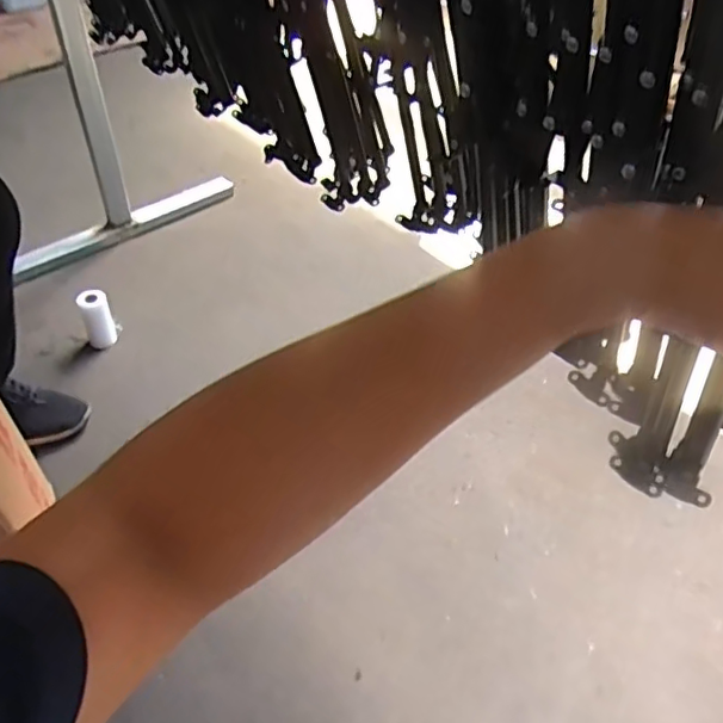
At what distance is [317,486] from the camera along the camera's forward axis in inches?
10.41

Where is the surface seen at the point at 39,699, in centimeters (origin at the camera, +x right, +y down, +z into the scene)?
(-9.3, 9.7, 20.0)

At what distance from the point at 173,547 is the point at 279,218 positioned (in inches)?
56.26

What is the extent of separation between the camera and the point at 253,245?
62.15 inches

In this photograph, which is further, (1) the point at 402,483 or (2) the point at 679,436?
(1) the point at 402,483

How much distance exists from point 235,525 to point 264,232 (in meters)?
1.40

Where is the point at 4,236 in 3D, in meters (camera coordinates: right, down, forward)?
(-0.474, -0.165, 0.923)

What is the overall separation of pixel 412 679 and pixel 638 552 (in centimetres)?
40.5

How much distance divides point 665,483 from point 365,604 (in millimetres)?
579

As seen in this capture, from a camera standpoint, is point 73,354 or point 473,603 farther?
point 73,354

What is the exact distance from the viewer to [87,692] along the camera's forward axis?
0.701 ft

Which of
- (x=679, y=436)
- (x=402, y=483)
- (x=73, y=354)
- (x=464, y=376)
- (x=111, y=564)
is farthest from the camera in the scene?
(x=73, y=354)

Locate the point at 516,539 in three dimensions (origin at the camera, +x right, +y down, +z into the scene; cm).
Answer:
(23.2, 26.7, 104.3)

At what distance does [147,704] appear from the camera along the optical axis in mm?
802

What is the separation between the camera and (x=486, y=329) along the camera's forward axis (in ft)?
0.80

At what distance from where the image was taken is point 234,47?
2.435ft

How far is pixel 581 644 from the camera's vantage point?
3.023ft

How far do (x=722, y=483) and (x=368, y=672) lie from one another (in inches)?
24.16

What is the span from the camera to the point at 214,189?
1.62m

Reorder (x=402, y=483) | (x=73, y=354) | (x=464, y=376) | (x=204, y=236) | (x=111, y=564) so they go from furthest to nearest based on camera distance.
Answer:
(x=204, y=236), (x=73, y=354), (x=402, y=483), (x=464, y=376), (x=111, y=564)

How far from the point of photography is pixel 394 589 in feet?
3.06

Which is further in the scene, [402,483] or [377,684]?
[402,483]

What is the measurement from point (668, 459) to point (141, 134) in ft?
4.92
